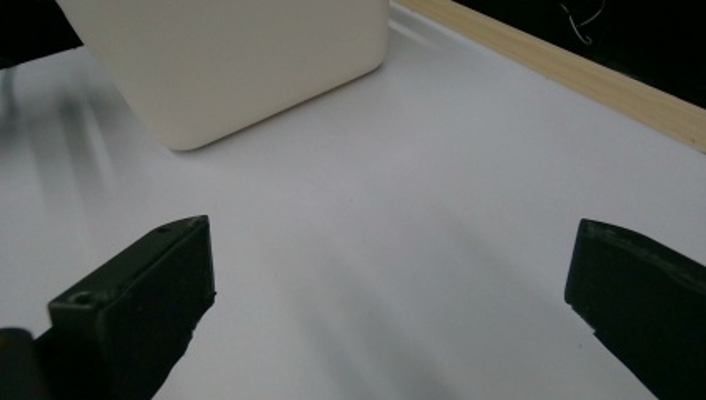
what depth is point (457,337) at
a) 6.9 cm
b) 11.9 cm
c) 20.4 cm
c

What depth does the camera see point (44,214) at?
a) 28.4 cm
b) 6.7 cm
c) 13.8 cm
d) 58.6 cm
a

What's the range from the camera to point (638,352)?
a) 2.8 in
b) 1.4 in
a

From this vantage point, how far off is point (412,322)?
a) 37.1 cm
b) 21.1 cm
b

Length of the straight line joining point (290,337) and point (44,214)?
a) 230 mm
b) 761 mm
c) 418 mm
a

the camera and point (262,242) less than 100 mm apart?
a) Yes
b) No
b

